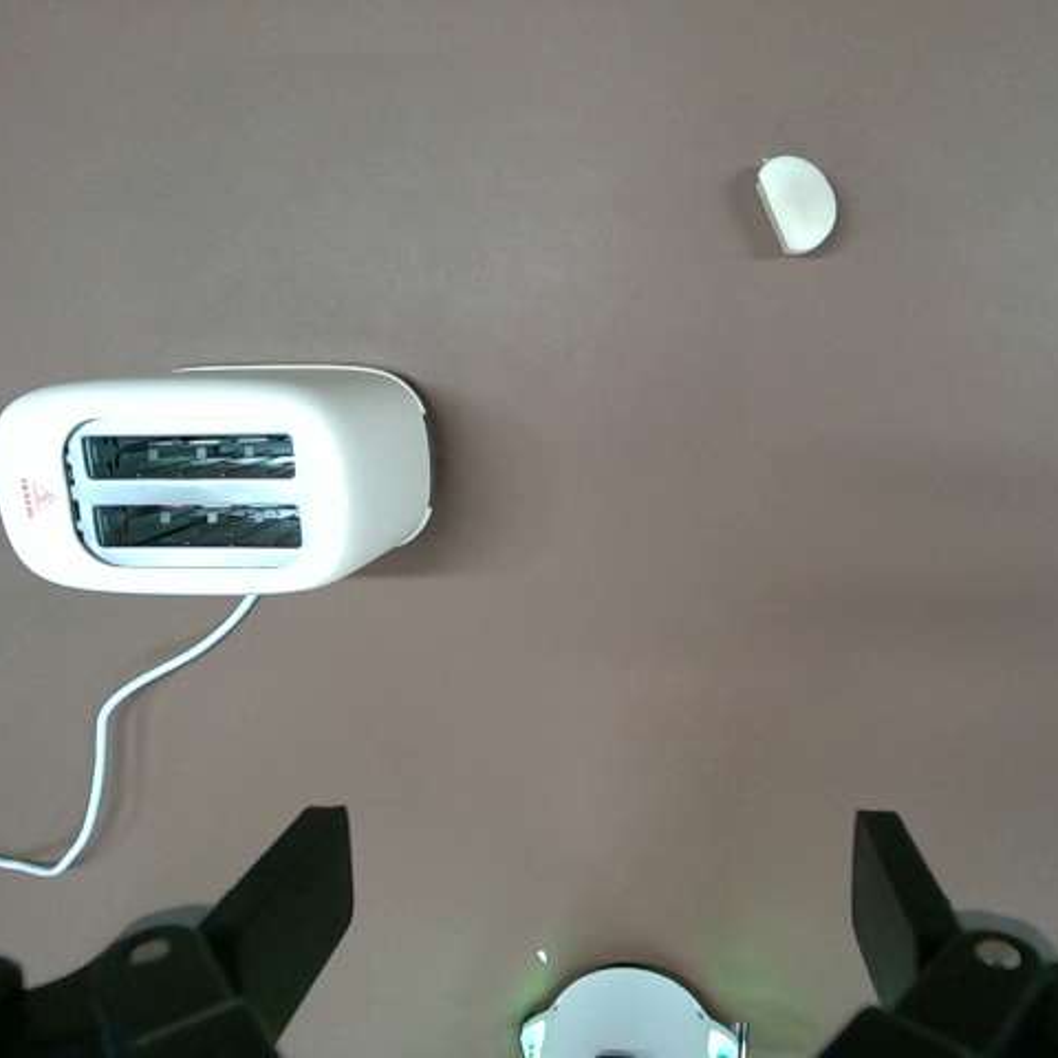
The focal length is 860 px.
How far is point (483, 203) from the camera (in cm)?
60.4
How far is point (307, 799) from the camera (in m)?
0.71
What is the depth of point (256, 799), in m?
0.72
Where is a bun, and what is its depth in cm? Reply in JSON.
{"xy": [794, 206], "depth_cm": 57.0}
